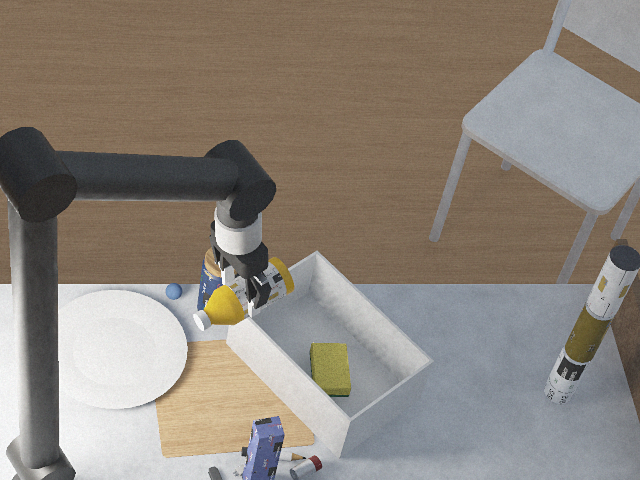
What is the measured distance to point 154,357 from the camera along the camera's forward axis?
7.989 ft

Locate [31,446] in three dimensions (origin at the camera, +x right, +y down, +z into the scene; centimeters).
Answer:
(-42.8, 30.6, 205.5)

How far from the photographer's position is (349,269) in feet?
12.311

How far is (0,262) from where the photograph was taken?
11.809ft

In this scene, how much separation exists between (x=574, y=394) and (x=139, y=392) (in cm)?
78.7

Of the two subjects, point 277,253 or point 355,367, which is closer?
point 355,367

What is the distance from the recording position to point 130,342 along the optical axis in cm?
244.8

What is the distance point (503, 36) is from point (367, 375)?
7.327ft

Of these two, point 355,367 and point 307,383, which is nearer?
point 307,383

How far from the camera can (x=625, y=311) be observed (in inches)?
101.15

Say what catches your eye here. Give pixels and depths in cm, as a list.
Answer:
- can (564, 379): 244.2 cm
- box (264, 449): 218.6 cm

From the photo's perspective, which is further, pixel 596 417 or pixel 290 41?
pixel 290 41

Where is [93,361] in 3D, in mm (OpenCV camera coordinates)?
(-394, 211, 2411)

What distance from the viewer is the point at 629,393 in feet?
8.339

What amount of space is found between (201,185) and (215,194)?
3.8 cm

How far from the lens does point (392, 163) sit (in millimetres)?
4028

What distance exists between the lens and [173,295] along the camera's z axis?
8.226 feet

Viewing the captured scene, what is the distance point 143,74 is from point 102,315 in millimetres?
1761
